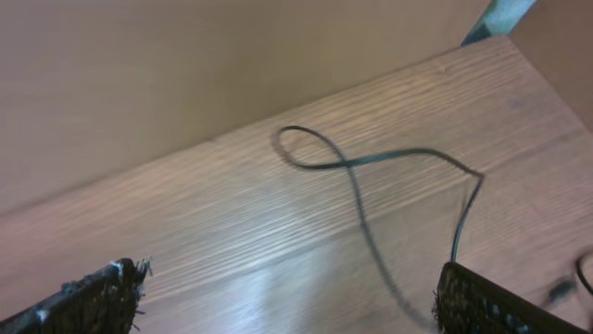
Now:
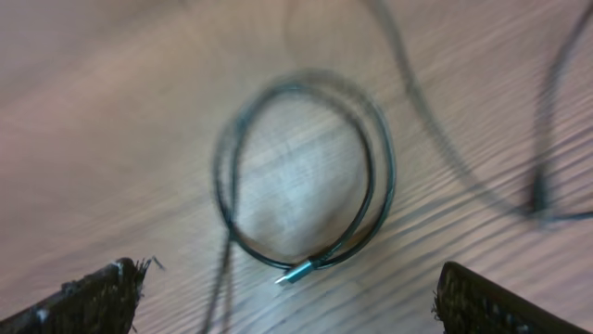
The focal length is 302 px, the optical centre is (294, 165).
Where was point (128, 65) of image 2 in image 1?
[172, 188]
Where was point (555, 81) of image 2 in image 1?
[455, 237]
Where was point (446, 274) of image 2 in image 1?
on the gripper
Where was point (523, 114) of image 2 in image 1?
[435, 258]
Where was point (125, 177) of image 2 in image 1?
[155, 269]
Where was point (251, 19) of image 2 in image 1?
[261, 169]
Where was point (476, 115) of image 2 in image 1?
[404, 254]
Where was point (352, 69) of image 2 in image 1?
[324, 212]
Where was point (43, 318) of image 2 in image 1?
on the gripper
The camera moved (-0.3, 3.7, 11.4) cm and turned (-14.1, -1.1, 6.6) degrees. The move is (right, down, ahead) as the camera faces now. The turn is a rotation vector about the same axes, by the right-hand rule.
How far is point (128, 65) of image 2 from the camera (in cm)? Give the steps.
In image 1: (172, 188)
Lens distortion: small
Without the rotation = (172, 188) rotated by (14.1, 1.1, -6.6) degrees = (177, 127)
Disparity in y = 127 - 65 = 62 px
Pixels from centre = 127 - 165 = -38 px
Depth = (focal length * move down - pixels from centre * move ahead) / disparity = (302 * 3.7 - (-38) * 11.4) / 62 = (1117.4 - (-433.2)) / 62 = 1550.6 / 62 = 25.0 cm
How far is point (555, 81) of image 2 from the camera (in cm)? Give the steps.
In image 1: (455, 237)
Lens distortion: small
Without the rotation = (455, 237) rotated by (14.1, 1.1, -6.6) degrees = (462, 143)
Disparity in x = 462 - 555 = -93 px
Pixels from centre = 462 - 294 = 168 px
Depth = (focal length * move right - pixels from centre * move ahead) / disparity = (302 * (-0.3) - 168 * 11.4) / (-93) = (-90.6 - 1915.2) / (-93) = -2005.8 / (-93) = 21.6 cm
